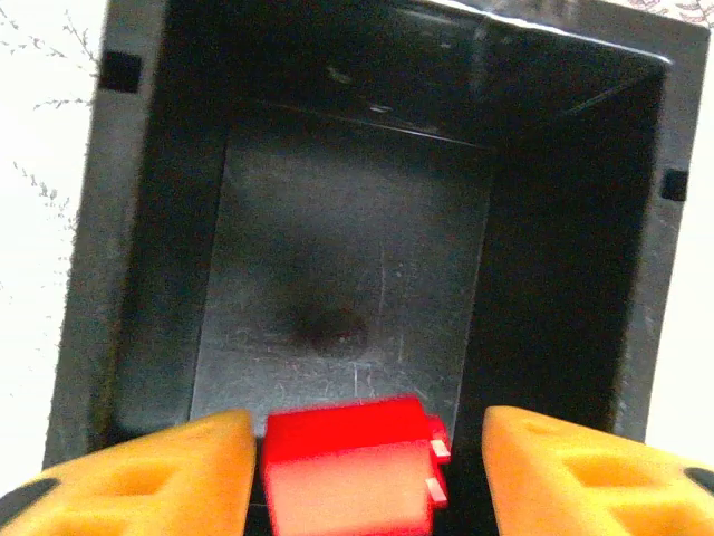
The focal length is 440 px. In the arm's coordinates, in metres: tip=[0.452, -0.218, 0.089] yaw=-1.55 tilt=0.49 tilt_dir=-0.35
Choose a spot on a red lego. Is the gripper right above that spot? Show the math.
Red lego: at (350, 469)
Spot straight below the gripper: (369, 427)
Error right in the picture ≈ -0.004 m
Error up in the picture ≈ -0.008 m
Picture right, in the arm's axes = (cos(yaw), sin(yaw)) = (cos(-1.55), sin(-1.55)) = (0.021, -1.000)
Picture up, in the arm's axes = (-sin(yaw), cos(yaw)) = (1.000, 0.021)
Move = error right * picture right + error up * picture up = -0.004 * (0.021, -1.000) + (-0.008) * (1.000, 0.021) = (-0.008, 0.004) m
Goal = tip + move = (0.452, -0.218) + (-0.008, 0.004) = (0.444, -0.214) m
Length of the move = sqrt((-0.008)^2 + 0.004^2) = 0.009 m
Lined up (within 0.02 m)? 0.009 < 0.02, so yes
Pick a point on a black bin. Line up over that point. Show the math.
Black bin: at (348, 200)
Spot straight below the gripper: (369, 427)
Error right in the picture ≈ 0.006 m (measured parallel to the ground, though from here the point appears left of the landing spot)
Error up in the picture ≈ 0.059 m
Picture right, in the arm's axes = (cos(yaw), sin(yaw)) = (cos(-1.55), sin(-1.55)) = (0.021, -1.000)
Picture up, in the arm's axes = (-sin(yaw), cos(yaw)) = (1.000, 0.021)
Move = error right * picture right + error up * picture up = 0.006 * (0.021, -1.000) + 0.059 * (1.000, 0.021) = (0.059, -0.005) m
Goal = tip + move = (0.452, -0.218) + (0.059, -0.005) = (0.511, -0.223) m
Length of the move = sqrt(0.059^2 + (-0.005)^2) = 0.059 m
Already lined up (within 0.02 m)? 0.059 >= 0.02, so no
